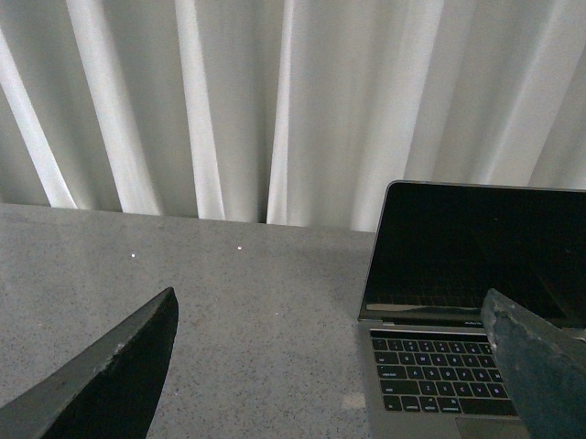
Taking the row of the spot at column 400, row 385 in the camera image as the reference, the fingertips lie above it.
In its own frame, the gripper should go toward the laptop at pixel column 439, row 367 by 0.161 meters right and 0.280 meters down.
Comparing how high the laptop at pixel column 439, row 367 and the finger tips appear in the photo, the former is lower.
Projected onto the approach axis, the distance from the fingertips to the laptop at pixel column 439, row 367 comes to 0.202 meters.
